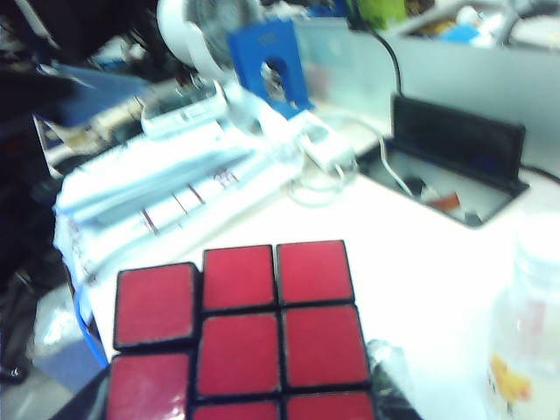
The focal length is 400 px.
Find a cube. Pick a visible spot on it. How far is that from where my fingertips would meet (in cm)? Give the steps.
Where the fingertips would meet: pixel (247, 363), depth ≈ 9.6 cm
Cube: pixel (313, 271), depth ≈ 9.8 cm
Ahead = object depth - fingertip depth = 9.8 - 9.6 = 0.2 cm
Right of the fingertips ≈ 1.6 cm
Down from the fingertips ≈ -2.2 cm
Distance = sqrt(ahead^2 + right^2 + down^2) = sqrt(0.2^2 + 1.6^2 + (-2.2)^2) = 2.7 cm
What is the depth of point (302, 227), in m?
0.594
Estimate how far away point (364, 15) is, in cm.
93.7
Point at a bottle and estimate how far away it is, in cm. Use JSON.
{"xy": [523, 358], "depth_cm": 25.2}
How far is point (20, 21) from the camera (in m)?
2.632
